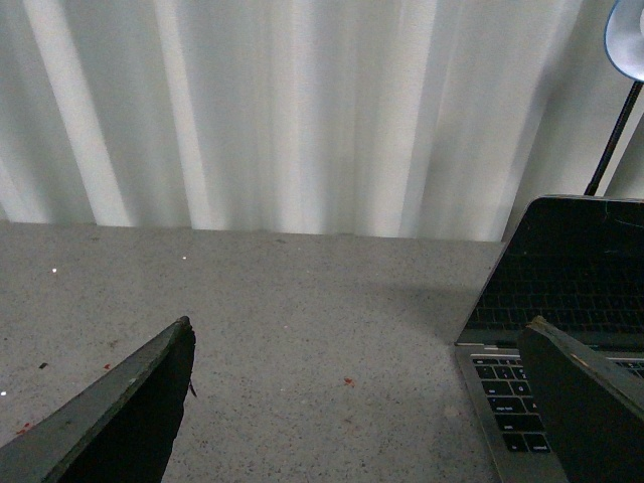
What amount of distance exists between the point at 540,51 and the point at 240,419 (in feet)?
1.78

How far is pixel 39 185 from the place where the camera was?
0.63 metres

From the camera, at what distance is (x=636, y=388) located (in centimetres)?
7.6

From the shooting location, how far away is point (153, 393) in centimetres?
7.8

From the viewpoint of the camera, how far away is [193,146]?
55.9 centimetres

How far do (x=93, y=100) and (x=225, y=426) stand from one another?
458mm

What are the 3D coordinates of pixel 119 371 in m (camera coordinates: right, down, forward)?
(-0.039, 0.024, 0.076)

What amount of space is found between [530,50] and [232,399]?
1.756ft

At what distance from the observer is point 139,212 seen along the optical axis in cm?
64.4

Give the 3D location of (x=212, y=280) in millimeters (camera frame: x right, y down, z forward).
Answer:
(-144, 43, 531)

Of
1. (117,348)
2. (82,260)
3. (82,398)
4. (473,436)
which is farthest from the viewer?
(82,260)

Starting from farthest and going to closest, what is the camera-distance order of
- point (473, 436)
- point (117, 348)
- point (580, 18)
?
1. point (580, 18)
2. point (117, 348)
3. point (473, 436)

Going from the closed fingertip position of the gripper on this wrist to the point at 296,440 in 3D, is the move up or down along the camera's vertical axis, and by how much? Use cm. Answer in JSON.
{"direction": "down", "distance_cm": 14.4}

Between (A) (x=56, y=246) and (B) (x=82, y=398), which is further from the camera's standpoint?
(A) (x=56, y=246)

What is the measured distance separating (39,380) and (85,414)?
0.40 metres

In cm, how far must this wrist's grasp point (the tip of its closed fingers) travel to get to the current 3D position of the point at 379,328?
37.9

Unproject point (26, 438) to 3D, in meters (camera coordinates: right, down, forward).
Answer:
(-0.045, 0.029, 0.061)

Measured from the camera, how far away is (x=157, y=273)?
0.54 metres

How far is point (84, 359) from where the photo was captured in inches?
15.96

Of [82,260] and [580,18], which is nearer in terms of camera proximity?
[580,18]

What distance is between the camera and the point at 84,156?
578 mm

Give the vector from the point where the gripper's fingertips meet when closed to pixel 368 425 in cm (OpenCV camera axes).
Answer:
(3.4, 13.8, 25.8)

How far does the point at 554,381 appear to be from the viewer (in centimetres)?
8.6

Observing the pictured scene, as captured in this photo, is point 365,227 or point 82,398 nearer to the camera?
point 82,398

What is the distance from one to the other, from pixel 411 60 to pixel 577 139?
275mm

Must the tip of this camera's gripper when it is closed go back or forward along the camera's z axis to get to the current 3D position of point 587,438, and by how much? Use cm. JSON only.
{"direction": "back", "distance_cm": 2.4}

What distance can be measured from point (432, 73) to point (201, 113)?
306 mm
